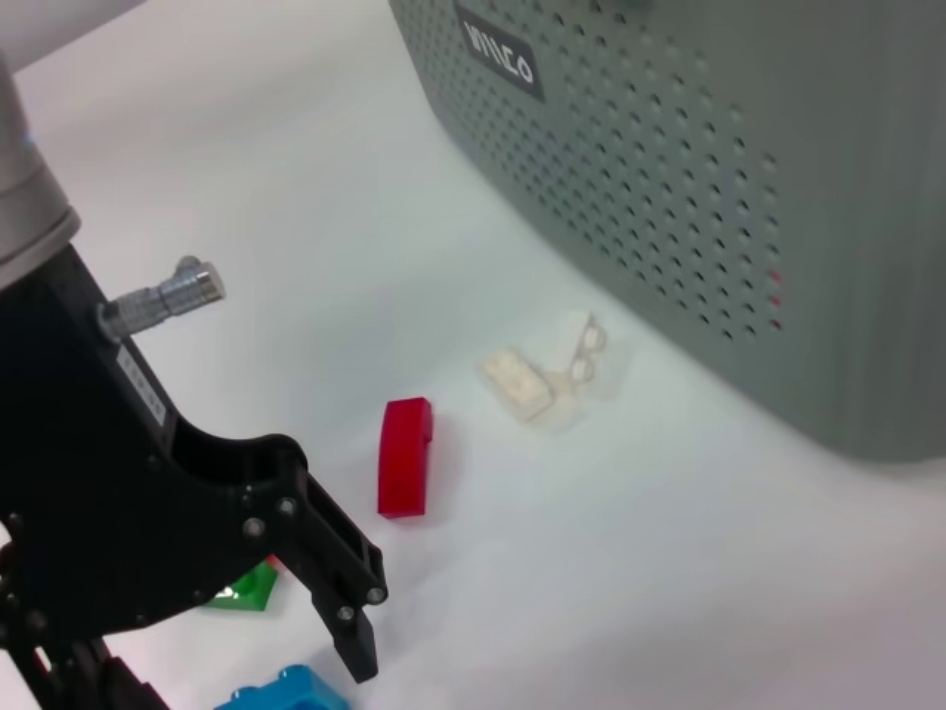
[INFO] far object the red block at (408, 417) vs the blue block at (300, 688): the red block
